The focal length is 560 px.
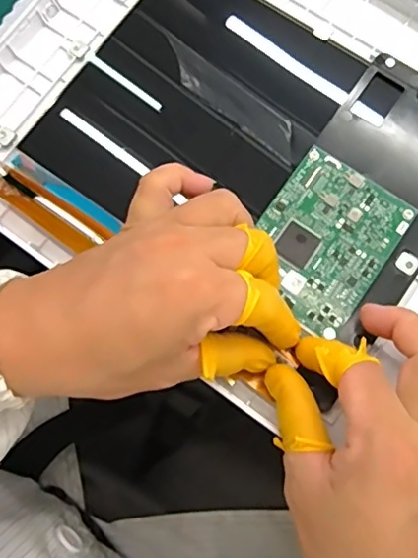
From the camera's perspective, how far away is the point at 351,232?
0.300m

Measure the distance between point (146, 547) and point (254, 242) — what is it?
0.990ft

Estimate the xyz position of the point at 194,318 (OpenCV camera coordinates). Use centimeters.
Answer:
(-0.5, 1.6, 23.2)

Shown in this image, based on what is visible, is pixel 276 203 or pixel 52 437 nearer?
pixel 276 203

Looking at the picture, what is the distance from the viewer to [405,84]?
1.038 feet

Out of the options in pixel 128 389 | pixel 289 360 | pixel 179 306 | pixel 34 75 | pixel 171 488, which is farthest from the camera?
pixel 171 488

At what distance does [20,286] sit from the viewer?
25.7cm

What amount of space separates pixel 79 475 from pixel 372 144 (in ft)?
1.146

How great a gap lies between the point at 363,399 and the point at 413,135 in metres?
0.163

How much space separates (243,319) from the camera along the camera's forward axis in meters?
0.242

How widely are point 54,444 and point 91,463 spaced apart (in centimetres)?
3.4

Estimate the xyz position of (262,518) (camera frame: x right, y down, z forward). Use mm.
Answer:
(45, 189, 452)

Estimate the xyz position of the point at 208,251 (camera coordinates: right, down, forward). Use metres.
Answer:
(0.001, -0.013, 0.245)

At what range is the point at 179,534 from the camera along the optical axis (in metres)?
0.450

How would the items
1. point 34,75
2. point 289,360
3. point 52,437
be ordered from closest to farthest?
point 289,360
point 34,75
point 52,437

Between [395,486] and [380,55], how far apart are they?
0.239 metres

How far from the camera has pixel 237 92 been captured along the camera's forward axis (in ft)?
3.714

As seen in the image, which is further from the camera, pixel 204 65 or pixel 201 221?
pixel 204 65

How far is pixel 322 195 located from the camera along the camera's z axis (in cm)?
30.4

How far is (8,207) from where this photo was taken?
33.2 centimetres

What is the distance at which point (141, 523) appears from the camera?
0.460 metres

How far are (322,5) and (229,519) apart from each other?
381mm

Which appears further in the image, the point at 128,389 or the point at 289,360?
the point at 289,360
